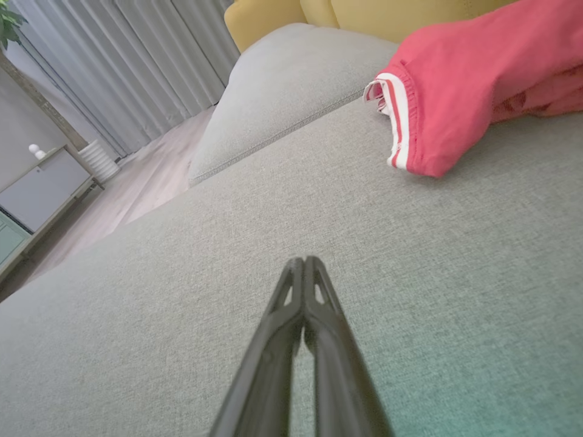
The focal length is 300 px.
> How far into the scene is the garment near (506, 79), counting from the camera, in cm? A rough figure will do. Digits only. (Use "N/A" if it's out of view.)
17
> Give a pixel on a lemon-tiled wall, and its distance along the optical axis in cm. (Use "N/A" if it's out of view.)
N/A
